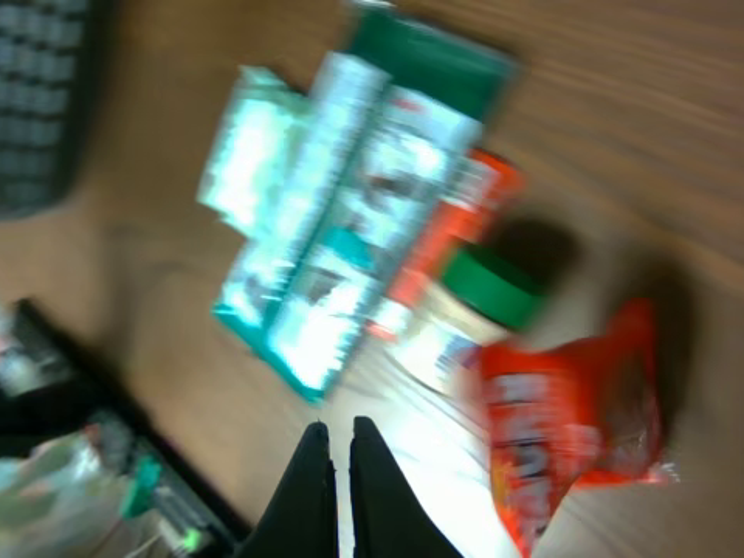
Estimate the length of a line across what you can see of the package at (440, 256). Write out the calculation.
Physical size ≈ 15.0 cm
Edge pixels: (389, 339), (501, 162)
Size in the image = √((501 − 389)² + (339 − 162)²) = 209 px
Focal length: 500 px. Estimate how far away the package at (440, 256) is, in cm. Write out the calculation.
Depth = focal length × physical size ÷ size in the image = 500 × 15.0 ÷ 209 = 35.9 cm
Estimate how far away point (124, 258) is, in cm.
58.2
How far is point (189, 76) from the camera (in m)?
0.503
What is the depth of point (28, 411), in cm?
54.5
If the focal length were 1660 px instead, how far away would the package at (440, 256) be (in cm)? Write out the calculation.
Depth = focal length × physical size ÷ size in the image = 1660 × 15.0 ÷ 209 = 119.1 cm
